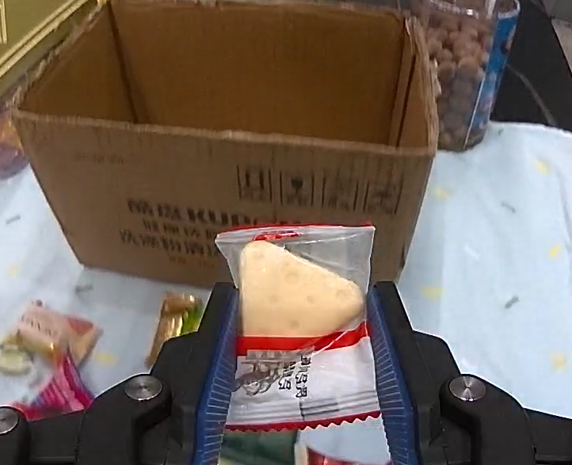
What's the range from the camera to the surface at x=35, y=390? 29.4 centimetres.
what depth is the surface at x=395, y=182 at 22.8 centimetres.
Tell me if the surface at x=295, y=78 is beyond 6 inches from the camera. Yes.
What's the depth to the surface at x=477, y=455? 6.5 centimetres.
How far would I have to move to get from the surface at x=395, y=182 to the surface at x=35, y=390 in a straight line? 27.1 centimetres.
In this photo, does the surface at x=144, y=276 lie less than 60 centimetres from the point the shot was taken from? Yes.
